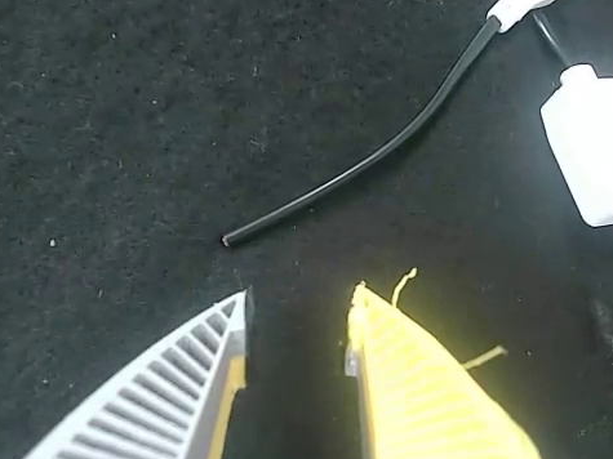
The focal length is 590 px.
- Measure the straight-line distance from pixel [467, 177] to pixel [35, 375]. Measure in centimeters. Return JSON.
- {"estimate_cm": 14.5}
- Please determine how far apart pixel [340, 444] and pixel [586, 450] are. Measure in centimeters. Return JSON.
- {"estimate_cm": 8.4}
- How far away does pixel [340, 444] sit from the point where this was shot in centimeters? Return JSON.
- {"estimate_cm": 16.7}
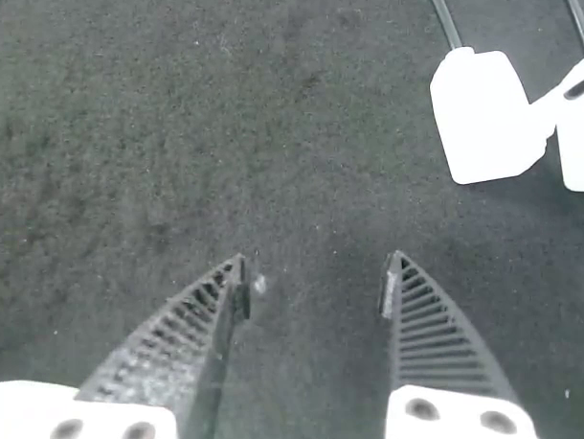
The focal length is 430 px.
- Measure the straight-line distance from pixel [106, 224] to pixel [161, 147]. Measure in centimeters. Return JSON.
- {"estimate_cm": 4.0}
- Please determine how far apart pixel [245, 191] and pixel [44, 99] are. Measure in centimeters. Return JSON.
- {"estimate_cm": 10.9}
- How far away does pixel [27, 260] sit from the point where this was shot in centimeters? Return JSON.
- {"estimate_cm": 18.0}
